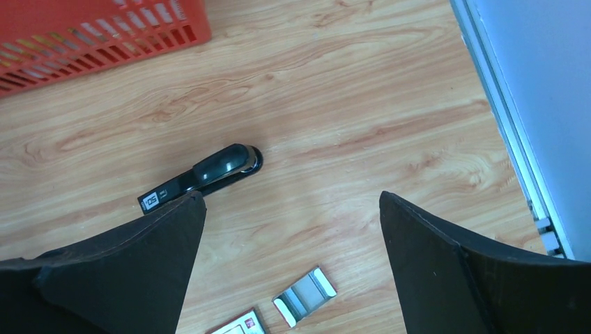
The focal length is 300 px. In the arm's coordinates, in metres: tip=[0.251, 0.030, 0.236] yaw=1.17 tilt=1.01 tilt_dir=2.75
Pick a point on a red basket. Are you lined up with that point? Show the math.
Red basket: at (68, 38)
Where the gripper would land if lowered straight down: (297, 203)
Gap right in the picture ≈ -0.231 m
Gap up in the picture ≈ 0.165 m
Picture right, in the arm's axes = (cos(yaw), sin(yaw)) = (cos(1.17), sin(1.17)) = (0.390, 0.921)
Picture up, in the arm's axes = (-sin(yaw), cos(yaw)) = (-0.921, 0.390)
Move = gap right × picture right + gap up × picture up = -0.231 × (0.390, 0.921) + 0.165 × (-0.921, 0.390) = (-0.242, -0.148) m
Goal = tip + move = (0.251, 0.030) + (-0.242, -0.148) = (0.009, -0.118) m
Length of the move = √((-0.242)² + (-0.148)²) = 0.284 m
Lined up (within 0.02 m)? 0.284 ≥ 0.02, so no
